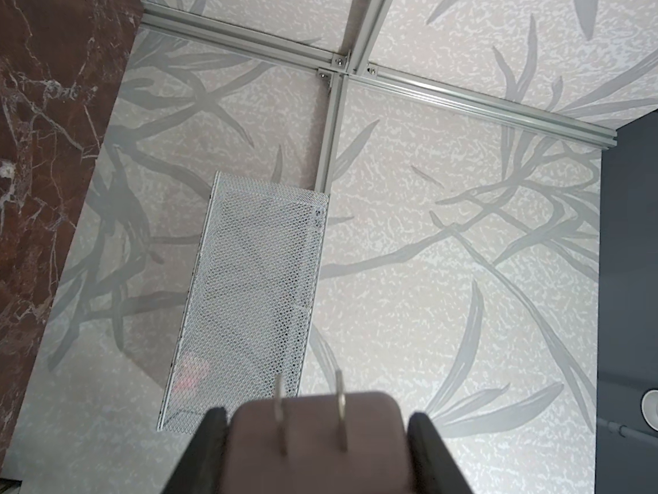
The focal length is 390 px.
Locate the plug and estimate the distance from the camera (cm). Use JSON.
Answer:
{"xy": [314, 490], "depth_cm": 7.9}

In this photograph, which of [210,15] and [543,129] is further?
[543,129]

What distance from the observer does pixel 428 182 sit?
736mm

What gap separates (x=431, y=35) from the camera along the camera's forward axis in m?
0.619

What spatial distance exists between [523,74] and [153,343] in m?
0.770

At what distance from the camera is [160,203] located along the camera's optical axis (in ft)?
2.176

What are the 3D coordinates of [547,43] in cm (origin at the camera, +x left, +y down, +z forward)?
(-35.1, -30.6, 59.3)

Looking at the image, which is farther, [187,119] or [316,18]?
[187,119]

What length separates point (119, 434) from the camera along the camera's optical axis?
0.621m

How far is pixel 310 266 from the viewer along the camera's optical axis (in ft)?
2.054

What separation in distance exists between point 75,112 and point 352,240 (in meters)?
0.461

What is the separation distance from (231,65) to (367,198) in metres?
0.346

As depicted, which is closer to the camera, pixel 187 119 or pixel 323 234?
pixel 323 234

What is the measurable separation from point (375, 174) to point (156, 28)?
47.9 cm

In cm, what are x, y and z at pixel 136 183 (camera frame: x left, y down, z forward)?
(33.2, -10.4, 66.0)

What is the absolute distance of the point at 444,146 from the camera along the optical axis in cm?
74.8

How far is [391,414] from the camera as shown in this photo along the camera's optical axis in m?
0.089

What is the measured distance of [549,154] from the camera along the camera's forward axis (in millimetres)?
783
